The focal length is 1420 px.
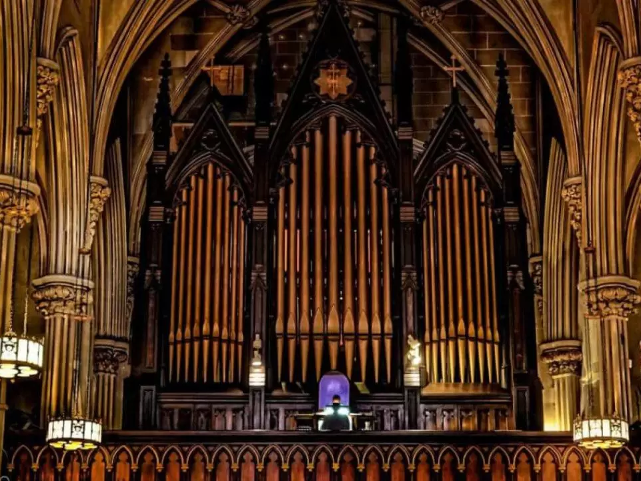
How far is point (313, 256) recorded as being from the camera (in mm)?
25518

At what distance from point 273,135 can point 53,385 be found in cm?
607

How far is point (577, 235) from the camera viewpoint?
26.2 metres

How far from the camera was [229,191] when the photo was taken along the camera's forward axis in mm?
26203

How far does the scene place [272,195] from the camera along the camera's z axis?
84.8 ft

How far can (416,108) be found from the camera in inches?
1286

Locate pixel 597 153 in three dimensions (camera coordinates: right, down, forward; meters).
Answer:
(4.99, -1.56, 25.54)

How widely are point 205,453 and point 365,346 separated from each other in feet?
12.8

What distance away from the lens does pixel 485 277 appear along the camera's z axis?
993 inches

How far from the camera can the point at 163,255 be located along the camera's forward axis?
1002 inches

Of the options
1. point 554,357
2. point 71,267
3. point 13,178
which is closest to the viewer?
point 13,178

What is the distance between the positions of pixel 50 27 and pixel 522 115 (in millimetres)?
12823

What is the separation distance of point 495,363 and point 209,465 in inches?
220

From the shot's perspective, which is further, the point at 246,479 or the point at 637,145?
the point at 637,145

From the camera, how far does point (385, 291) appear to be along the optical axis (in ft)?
82.3

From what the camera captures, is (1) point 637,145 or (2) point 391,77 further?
(2) point 391,77

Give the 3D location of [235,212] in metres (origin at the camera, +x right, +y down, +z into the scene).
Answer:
(-1.57, -0.51, 26.05)

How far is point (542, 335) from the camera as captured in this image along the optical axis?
32.0 m

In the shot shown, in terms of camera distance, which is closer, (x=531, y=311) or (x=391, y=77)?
(x=531, y=311)

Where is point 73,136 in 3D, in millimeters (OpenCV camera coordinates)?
(-4372, -1843, 25164)

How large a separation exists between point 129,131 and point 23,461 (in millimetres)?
10973

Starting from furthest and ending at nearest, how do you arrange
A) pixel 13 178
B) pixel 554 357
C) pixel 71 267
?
pixel 554 357 > pixel 71 267 > pixel 13 178

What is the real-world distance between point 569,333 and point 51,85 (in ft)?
44.0
